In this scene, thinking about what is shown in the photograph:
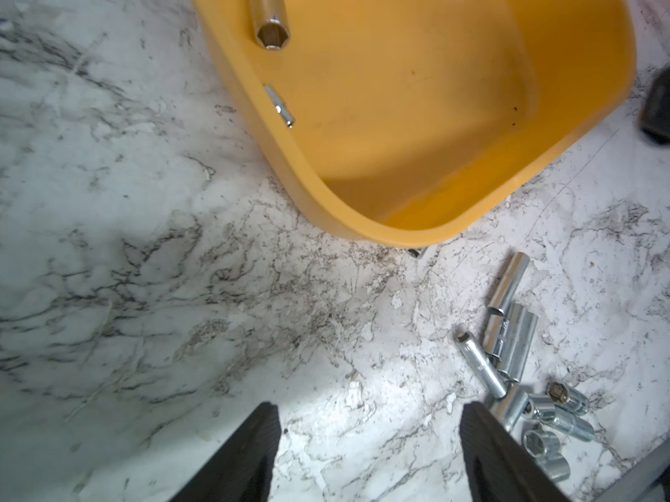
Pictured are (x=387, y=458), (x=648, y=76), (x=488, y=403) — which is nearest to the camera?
(x=387, y=458)

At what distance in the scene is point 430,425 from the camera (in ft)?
0.529

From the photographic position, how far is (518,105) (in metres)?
0.203

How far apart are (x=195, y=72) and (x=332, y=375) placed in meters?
0.156

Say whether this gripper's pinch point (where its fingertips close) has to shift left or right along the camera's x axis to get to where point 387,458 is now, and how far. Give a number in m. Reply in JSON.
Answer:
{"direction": "right", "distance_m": 0.019}

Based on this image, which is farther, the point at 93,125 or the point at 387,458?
the point at 387,458

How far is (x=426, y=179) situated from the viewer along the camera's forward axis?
0.172 m

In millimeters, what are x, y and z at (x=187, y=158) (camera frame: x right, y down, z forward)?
(-67, -40, 138)

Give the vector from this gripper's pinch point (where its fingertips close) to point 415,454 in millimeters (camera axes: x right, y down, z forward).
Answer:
(37, 58, 63)

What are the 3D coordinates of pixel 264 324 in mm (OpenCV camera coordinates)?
(-33, 34, 140)

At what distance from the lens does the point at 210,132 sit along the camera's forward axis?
0.466ft

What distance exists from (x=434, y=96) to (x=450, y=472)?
0.731ft

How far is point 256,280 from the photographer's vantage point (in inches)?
5.57

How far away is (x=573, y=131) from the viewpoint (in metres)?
0.127

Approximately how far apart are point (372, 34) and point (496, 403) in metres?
0.230

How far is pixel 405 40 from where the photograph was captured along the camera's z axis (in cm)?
17.6

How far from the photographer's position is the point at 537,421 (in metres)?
0.188

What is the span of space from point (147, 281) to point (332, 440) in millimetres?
113

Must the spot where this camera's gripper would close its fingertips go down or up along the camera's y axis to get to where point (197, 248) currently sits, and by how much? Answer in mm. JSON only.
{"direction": "up", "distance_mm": 53}

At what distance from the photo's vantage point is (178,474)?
0.125 meters

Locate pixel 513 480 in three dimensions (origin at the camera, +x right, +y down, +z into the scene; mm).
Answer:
(40, 48, 57)

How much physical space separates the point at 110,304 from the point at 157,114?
0.261 ft

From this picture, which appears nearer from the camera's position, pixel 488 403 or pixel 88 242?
pixel 88 242

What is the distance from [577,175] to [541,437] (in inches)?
7.84

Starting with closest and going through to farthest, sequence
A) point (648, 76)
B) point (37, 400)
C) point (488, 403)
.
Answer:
point (37, 400)
point (488, 403)
point (648, 76)

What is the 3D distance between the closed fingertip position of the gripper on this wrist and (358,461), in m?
0.075

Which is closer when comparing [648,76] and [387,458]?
[387,458]
